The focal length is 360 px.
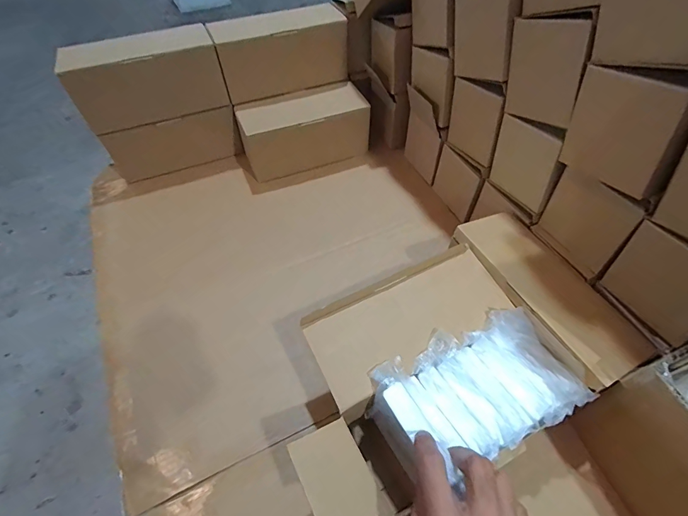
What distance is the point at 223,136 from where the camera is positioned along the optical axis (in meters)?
0.658

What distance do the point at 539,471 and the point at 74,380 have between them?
56.12 inches

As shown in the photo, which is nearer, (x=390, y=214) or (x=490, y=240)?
(x=490, y=240)

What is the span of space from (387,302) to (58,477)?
4.134 feet

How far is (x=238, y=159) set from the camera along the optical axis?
0.706 meters

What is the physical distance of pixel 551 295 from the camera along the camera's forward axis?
1.307 ft

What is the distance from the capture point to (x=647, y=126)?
0.296 m

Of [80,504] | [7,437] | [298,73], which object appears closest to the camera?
[298,73]

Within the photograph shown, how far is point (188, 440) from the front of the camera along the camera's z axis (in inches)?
15.96

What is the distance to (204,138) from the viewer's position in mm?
647

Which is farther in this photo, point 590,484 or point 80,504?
point 80,504

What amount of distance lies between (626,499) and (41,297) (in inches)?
72.98

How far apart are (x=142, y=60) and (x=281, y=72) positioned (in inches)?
8.29

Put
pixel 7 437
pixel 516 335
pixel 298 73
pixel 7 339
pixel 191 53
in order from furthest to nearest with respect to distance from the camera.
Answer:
pixel 7 339
pixel 7 437
pixel 298 73
pixel 191 53
pixel 516 335

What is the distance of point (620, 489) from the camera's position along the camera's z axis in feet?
1.198

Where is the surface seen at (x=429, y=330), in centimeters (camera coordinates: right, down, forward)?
(8.6, 7.3, 36.7)

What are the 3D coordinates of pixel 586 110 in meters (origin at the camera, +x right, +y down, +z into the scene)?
(0.225, -0.137, 0.337)

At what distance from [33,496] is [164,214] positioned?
102.4 centimetres

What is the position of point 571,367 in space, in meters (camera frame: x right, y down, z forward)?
(0.212, 0.102, 0.340)

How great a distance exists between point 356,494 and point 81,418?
1.237 meters

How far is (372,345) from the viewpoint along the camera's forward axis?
36.3 centimetres

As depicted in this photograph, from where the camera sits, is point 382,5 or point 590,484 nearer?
point 590,484

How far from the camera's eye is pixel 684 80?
10.48 inches
